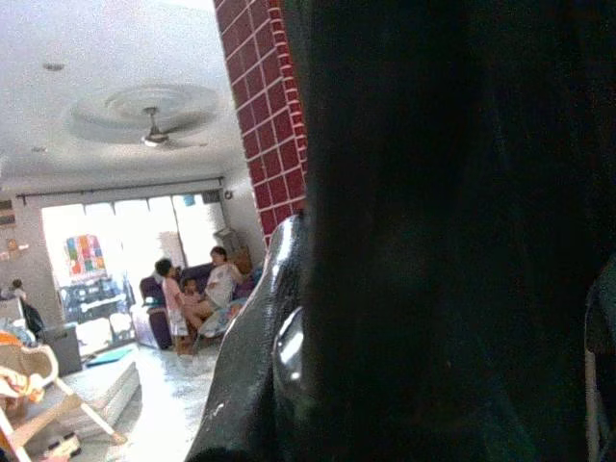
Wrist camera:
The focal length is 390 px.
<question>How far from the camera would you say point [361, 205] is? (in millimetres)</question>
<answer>Its depth is about 57 millimetres.</answer>
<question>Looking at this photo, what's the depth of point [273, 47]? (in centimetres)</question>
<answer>It's 66.5 centimetres away.</answer>
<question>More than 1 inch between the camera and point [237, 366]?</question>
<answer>yep</answer>
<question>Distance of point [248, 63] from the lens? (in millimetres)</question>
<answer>About 726 millimetres from the camera.</answer>
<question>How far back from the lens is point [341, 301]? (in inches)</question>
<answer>Its depth is about 2.3 inches.</answer>
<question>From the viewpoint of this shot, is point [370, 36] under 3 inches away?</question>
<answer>yep</answer>
